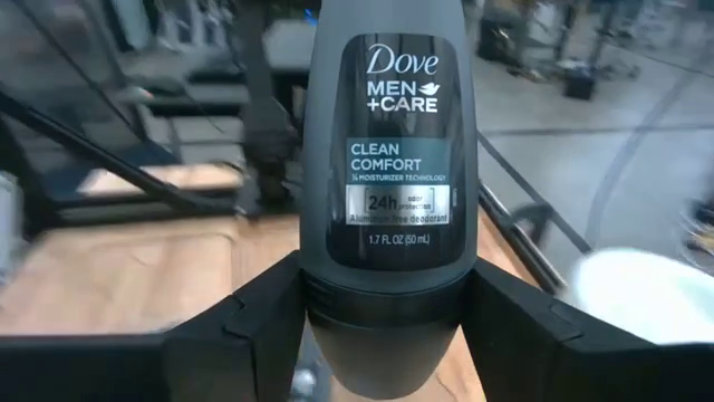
- End effector frame, image vertical: up or down toward the grey Dove deodorant stick at pixel 388,168? Reply in plain English.
- Nudge it up.
